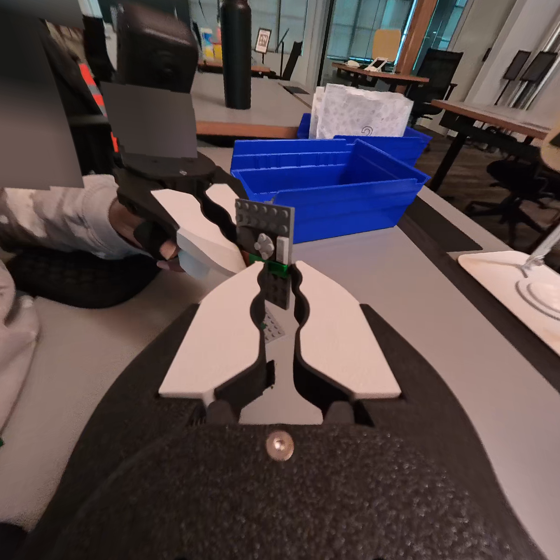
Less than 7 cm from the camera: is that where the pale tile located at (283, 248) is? nope
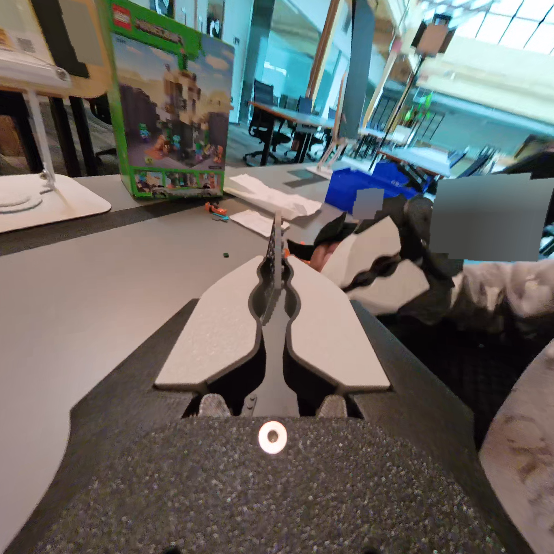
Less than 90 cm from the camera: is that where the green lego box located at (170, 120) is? yep
